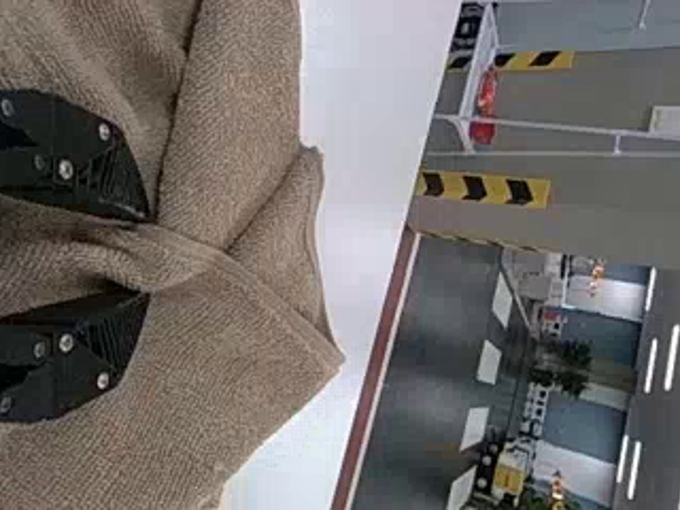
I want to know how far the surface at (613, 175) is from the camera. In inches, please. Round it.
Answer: 74 inches.
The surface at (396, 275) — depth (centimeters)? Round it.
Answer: 288 centimeters.
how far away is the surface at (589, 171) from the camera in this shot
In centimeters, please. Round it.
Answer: 192 centimeters.
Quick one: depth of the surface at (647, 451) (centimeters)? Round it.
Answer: 973 centimeters.
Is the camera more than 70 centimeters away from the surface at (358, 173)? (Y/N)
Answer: N.
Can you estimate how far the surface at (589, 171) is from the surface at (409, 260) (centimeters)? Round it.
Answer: 131 centimeters.
